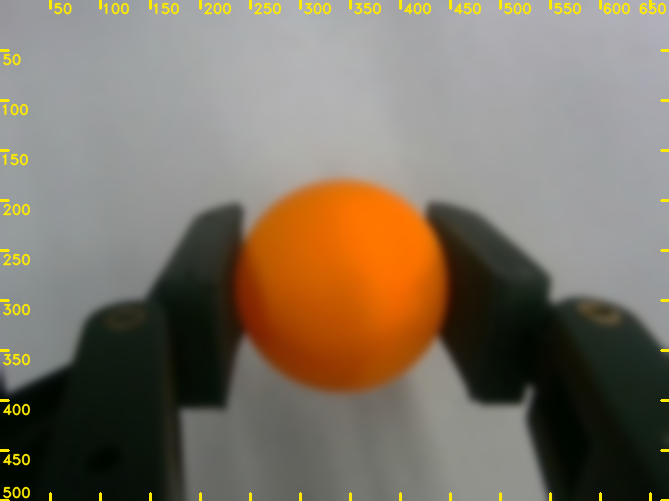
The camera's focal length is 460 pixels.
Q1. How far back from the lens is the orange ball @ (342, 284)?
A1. 8.4 cm

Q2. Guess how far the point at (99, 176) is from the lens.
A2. 14.9 cm

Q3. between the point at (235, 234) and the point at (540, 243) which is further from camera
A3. the point at (540, 243)

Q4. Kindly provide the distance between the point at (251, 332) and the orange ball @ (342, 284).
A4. 2.3 cm

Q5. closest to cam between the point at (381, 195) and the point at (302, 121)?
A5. the point at (381, 195)

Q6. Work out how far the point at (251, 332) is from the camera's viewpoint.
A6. 9.2 cm

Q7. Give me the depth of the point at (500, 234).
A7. 9.4 cm

